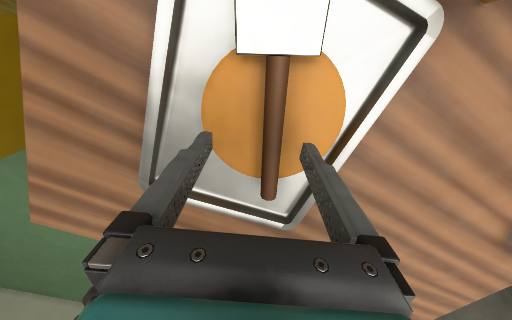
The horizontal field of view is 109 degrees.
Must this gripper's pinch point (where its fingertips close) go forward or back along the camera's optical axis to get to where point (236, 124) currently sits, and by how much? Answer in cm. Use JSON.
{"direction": "forward", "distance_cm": 2.3}

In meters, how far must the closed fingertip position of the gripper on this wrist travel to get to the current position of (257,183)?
0.09

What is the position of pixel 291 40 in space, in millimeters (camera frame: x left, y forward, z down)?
(-28, 144, -94)

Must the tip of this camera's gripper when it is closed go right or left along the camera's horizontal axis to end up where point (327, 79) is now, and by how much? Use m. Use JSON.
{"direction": "right", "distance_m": 0.066}

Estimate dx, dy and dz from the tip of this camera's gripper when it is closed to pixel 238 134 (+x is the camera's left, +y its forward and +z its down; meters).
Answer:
(0.020, 0.028, -0.014)

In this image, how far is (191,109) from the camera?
194mm

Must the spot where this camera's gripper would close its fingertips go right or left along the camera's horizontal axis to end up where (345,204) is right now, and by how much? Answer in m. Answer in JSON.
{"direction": "right", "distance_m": 0.046}

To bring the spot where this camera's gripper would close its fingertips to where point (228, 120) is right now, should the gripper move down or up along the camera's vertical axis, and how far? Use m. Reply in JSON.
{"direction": "up", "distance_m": 0.027}

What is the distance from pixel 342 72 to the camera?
17.9cm

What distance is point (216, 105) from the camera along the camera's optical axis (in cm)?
18.0

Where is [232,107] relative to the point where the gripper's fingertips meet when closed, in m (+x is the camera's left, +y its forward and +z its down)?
(0.025, 0.014, -0.039)

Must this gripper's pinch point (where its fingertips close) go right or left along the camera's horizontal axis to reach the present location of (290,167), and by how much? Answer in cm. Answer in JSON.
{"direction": "right", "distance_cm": 4.0}

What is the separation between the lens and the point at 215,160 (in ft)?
0.74

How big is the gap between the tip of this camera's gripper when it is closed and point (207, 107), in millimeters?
64

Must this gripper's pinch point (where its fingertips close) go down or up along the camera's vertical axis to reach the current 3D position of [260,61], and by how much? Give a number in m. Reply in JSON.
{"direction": "up", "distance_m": 0.074}

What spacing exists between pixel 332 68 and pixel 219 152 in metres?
0.14

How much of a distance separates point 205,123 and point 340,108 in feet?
0.46

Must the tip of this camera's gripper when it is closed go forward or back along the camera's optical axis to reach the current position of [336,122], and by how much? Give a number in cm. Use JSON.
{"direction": "forward", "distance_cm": 2.4}

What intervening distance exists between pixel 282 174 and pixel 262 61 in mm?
124

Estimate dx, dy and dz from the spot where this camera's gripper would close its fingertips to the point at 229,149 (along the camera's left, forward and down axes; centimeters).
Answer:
(3.1, 3.7, 0.1)
